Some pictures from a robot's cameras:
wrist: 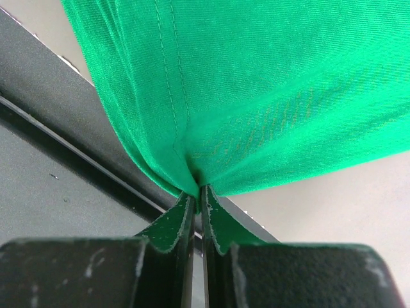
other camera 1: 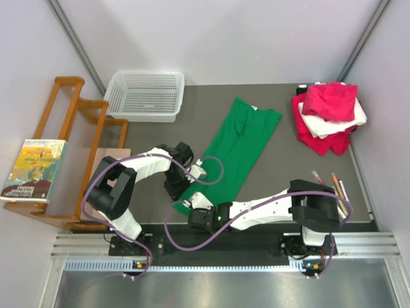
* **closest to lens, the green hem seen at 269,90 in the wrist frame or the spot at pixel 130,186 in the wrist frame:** The green hem seen at 269,90 in the wrist frame.
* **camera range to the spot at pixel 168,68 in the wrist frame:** 11.4 centimeters.
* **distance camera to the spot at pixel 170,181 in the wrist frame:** 13.2 centimeters.
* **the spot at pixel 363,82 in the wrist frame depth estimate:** 13.3 centimeters.
